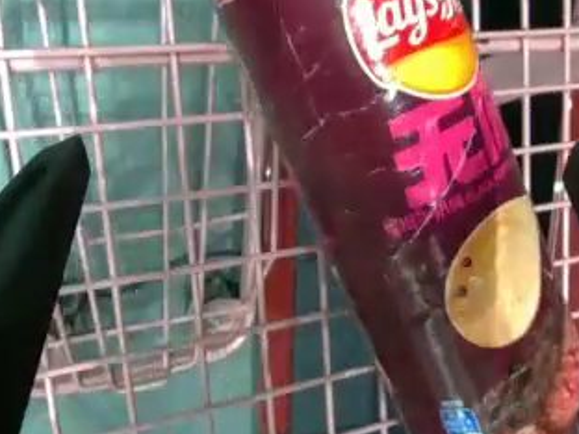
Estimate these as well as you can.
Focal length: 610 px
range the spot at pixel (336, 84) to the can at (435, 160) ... 1.3 inches
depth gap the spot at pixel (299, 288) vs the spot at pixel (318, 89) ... 23.7 inches
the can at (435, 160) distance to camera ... 6.2 inches
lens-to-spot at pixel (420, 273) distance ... 6.5 inches
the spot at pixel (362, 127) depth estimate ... 6.1 inches
